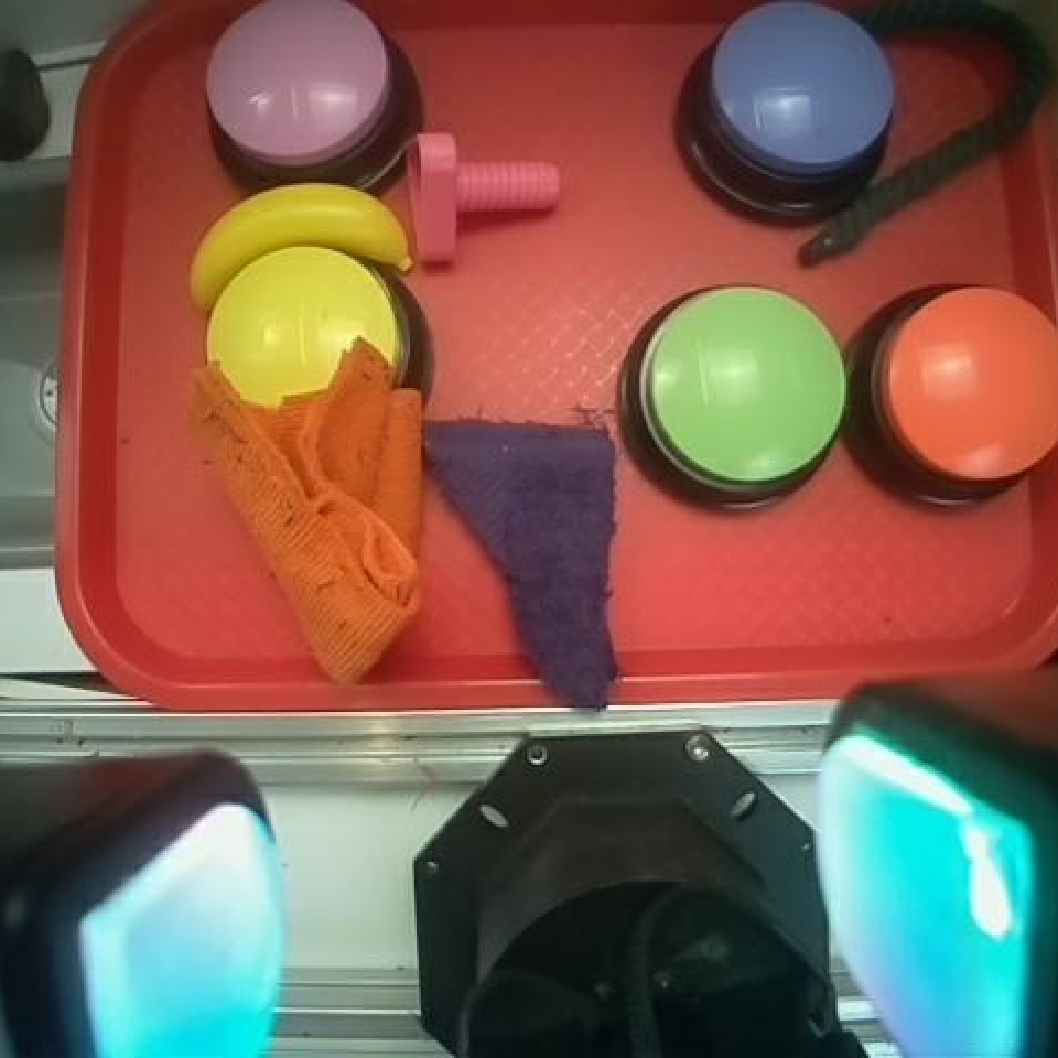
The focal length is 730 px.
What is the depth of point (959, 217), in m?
0.30
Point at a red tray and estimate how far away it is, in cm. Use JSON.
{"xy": [858, 618], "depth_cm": 29.2}
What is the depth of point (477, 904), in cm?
25.5
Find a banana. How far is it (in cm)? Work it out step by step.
Pixel: (296, 228)
Endpoints: (195, 257), (396, 218)
Span in pixels = √((396 − 195)² + (257 − 218)²) = 205 px
Real span ≈ 7.7 cm
Depth = focal length × real span ÷ span in pixels = 730 × 7.7 ÷ 205 = 27.4 cm
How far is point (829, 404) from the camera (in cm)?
25.9
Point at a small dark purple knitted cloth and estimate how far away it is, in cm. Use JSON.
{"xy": [538, 530], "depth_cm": 27.4}
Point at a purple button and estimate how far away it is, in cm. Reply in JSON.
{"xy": [785, 91], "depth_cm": 26.1}
